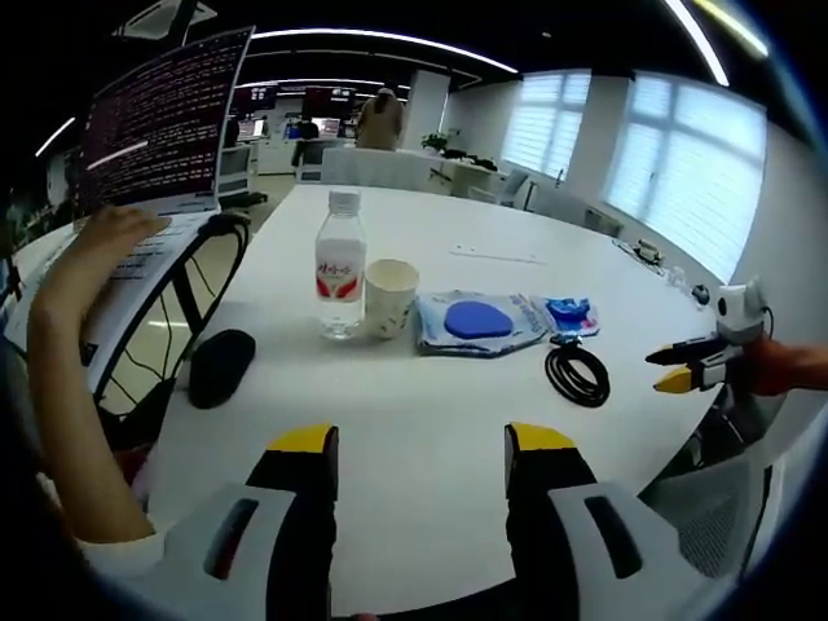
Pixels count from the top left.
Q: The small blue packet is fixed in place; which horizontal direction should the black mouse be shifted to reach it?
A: Right
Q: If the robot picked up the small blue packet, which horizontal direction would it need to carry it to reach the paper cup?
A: Left
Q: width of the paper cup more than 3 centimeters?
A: Yes
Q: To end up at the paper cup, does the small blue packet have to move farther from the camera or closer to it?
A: Closer
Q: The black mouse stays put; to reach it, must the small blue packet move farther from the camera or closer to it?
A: Closer
